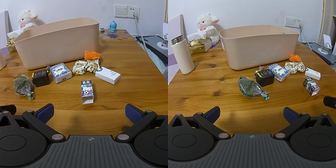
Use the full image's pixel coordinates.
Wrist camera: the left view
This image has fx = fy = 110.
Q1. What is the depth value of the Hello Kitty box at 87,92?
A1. 22.1 centimeters

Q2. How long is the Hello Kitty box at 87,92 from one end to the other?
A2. 5.2 centimeters

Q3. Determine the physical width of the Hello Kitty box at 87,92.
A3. 2.3 centimeters

